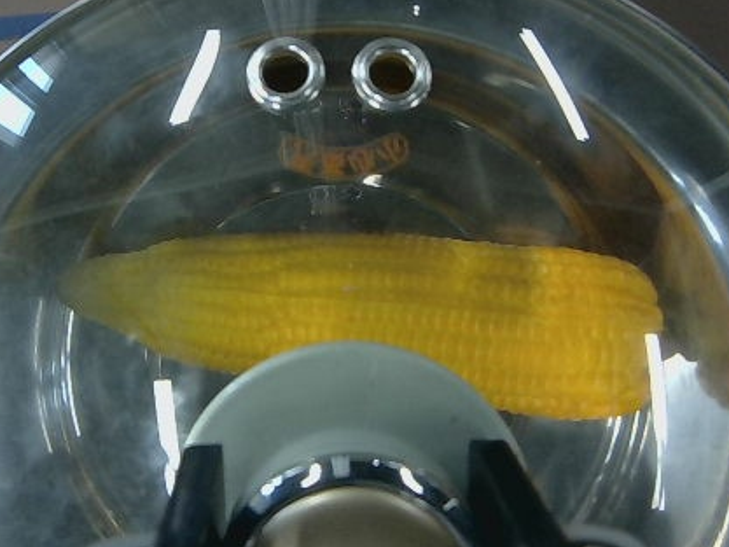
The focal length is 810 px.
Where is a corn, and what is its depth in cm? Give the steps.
Position in the image: (546, 327)
Edges: (72, 267), (644, 344)
Apparent size = √((644 − 72)² + (344 − 267)²) = 577 px
Physical size ≈ 16.4 cm
Distance = focal length × physical size ÷ apparent size = 810 × 16.4 ÷ 577 = 23.0 cm
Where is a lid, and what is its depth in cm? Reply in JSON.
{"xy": [320, 84], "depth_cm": 21.2}
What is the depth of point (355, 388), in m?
0.145
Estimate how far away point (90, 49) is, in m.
0.191
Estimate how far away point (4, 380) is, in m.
0.223
